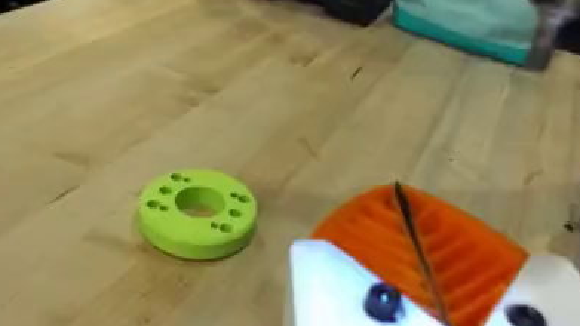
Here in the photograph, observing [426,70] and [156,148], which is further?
[426,70]

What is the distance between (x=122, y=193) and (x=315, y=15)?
0.531 meters

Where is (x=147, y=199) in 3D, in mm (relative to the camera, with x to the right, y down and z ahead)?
(-106, 27, 398)

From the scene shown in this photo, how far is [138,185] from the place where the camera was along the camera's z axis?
1.439ft

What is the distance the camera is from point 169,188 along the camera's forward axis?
0.415 metres

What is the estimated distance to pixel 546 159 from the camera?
1.953 ft

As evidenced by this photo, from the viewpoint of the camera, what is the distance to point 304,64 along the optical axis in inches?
27.35

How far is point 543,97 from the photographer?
0.734 m

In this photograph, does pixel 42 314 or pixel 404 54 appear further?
pixel 404 54

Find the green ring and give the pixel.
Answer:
(198,214)

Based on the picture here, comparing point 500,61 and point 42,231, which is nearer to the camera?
point 42,231

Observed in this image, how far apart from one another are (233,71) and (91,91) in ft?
0.560

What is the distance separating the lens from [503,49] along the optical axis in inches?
31.79

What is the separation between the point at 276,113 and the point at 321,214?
0.164 m

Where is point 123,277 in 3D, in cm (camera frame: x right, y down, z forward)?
(-11.2, 7.7, 35.7)

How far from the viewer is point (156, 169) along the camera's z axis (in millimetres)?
460

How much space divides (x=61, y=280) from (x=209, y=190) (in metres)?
0.129

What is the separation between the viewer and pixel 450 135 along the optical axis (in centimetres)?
60.0
